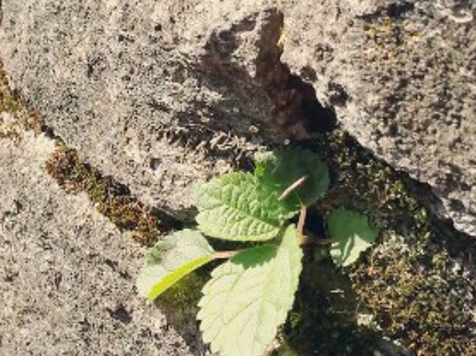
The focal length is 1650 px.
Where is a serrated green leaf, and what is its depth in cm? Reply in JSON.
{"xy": [250, 301], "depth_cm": 44.5}
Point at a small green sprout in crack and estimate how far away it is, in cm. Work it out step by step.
Location: (263, 257)
Edge pixels: (200, 331), (327, 167)
Apparent size = sqrt((327 - 200)**2 + (331 - 167)**2) = 207 px
True size ~ 5.7 cm
Distance from the camera = focal length * true size / apparent size = 1650 * 5.7 / 207 = 45.4 cm
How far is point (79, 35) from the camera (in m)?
0.516
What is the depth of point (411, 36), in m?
0.406
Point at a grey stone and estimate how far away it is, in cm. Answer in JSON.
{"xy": [145, 66], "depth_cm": 49.0}
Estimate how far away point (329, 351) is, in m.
0.461
